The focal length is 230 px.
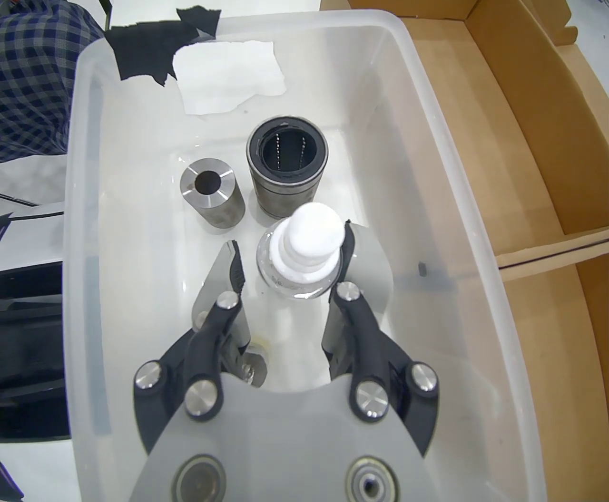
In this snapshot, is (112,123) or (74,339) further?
(112,123)

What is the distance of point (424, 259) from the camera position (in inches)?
5.67

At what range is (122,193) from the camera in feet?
0.488

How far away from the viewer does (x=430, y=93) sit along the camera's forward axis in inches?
4.88

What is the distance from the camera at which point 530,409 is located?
3.60 inches

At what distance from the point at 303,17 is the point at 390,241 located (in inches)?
6.35

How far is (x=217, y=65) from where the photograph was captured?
0.478ft

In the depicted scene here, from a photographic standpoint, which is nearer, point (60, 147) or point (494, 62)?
point (494, 62)

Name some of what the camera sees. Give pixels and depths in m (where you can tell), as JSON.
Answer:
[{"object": "small steel cylinder", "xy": [211, 195], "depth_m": 0.153}, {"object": "dark bearing sleeve", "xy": [286, 161], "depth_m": 0.165}, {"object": "clear bin", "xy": [81, 237]}]

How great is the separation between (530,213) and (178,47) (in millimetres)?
337

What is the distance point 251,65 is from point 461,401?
251mm

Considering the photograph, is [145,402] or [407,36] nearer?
[145,402]

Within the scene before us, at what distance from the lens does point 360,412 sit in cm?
5.3

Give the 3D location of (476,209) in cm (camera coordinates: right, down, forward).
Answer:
(8.9, -1.5, 10.9)

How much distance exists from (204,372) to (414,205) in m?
0.144

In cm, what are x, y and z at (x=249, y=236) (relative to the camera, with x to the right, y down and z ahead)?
(-4.2, -0.4, 20.0)

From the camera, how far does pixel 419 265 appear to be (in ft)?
0.490

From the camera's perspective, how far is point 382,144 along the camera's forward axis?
171 mm
